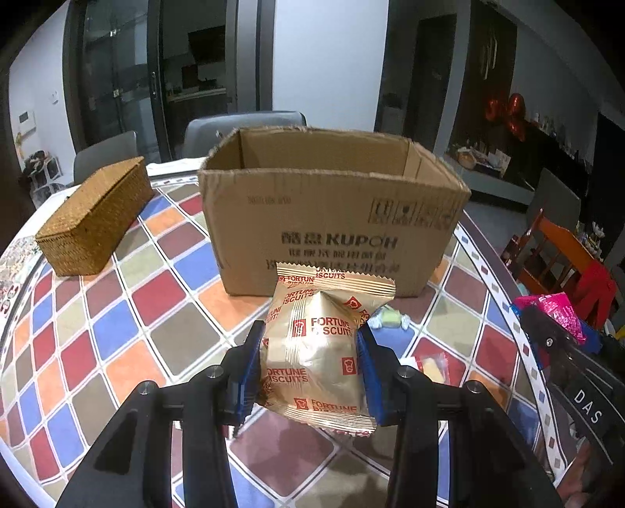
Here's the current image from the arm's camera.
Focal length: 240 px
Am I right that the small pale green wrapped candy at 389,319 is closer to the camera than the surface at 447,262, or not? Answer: Yes.
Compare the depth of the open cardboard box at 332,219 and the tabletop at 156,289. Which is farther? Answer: I think the tabletop.
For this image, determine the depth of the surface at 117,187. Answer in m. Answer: Roughly 0.297m.
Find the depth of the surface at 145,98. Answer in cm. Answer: I'd say 188.6cm.
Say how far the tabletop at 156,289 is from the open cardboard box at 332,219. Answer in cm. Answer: I'd say 23.4cm.
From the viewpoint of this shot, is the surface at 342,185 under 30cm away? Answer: Yes.
